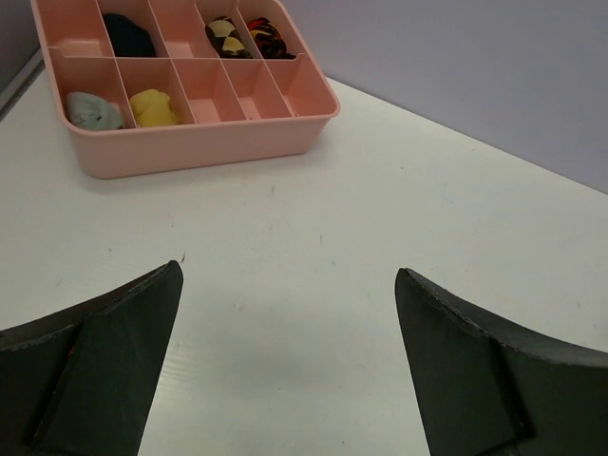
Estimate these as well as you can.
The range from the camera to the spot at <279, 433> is 34.1 centimetres.
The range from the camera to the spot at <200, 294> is 37.7 centimetres.
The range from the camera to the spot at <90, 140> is 34.3 centimetres.
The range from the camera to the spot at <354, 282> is 44.7 centimetres.
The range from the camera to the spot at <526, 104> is 63.3 centimetres.
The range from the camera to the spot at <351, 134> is 57.7 centimetres.
